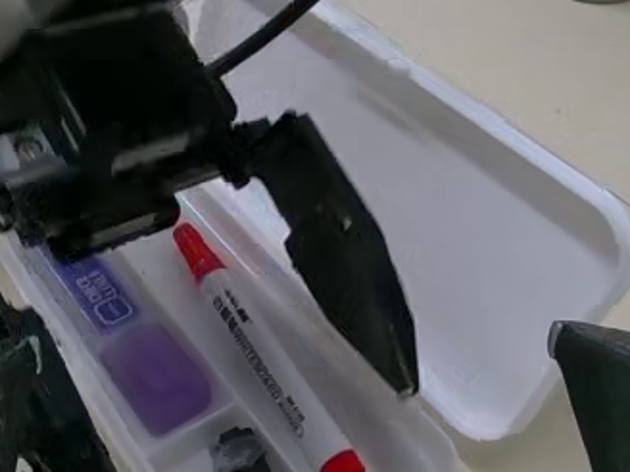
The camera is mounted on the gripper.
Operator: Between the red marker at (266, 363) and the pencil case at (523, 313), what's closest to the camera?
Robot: Of the red marker at (266, 363) and the pencil case at (523, 313), the lower depth value goes to the pencil case.
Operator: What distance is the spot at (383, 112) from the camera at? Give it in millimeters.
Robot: In camera coordinates, the spot at (383, 112) has a depth of 257 mm.
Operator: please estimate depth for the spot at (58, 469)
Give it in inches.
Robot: From where the picture was taken, the spot at (58, 469) is about 5.5 in away.
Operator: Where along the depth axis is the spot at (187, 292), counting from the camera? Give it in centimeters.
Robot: The camera is separated from the spot at (187, 292) by 29.5 cm.
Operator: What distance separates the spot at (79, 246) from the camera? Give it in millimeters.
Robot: Measured from the camera, the spot at (79, 246) is 181 mm away.
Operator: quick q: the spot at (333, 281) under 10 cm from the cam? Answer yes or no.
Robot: No.
